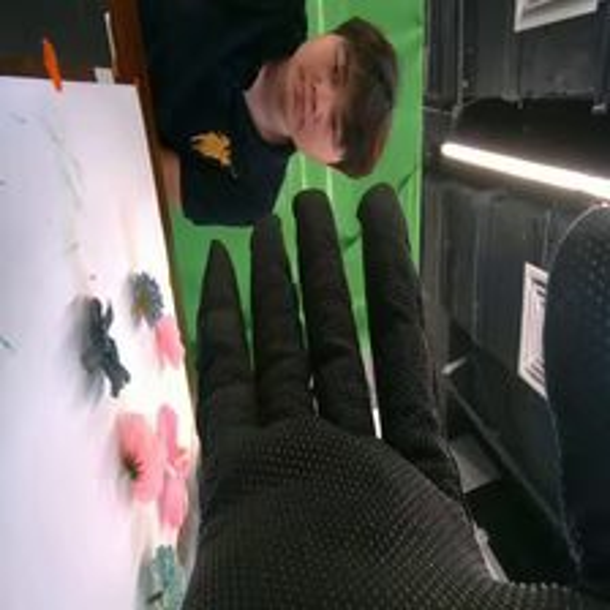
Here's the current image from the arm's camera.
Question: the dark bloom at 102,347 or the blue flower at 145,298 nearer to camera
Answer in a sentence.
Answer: The dark bloom is closer.

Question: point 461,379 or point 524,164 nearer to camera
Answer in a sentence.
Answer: Point 524,164 is closer.

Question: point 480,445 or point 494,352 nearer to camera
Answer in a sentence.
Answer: Point 494,352 is closer.

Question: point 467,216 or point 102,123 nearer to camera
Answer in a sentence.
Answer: Point 102,123 is closer.

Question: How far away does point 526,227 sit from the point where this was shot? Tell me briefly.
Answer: Estimated at 206 centimetres.

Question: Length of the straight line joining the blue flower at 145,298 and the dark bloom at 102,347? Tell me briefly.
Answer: Looks like 8 centimetres.

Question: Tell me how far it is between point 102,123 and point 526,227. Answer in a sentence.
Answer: That's roughly 245 centimetres.

